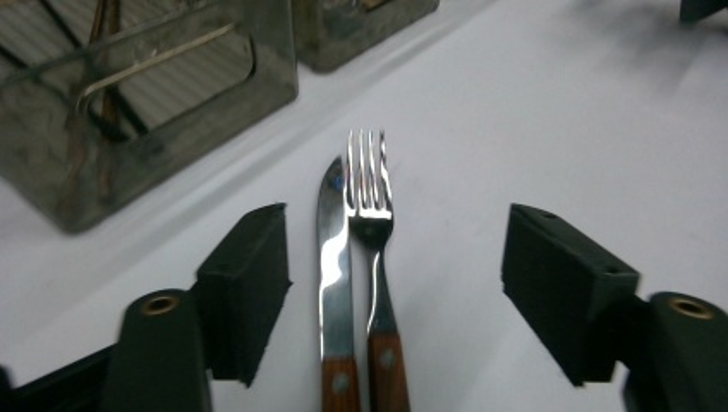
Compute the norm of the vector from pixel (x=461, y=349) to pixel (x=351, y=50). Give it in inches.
8.1 inches.
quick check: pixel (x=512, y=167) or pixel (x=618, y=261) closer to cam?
Pixel (x=618, y=261).
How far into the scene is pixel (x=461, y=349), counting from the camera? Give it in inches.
6.0 inches.
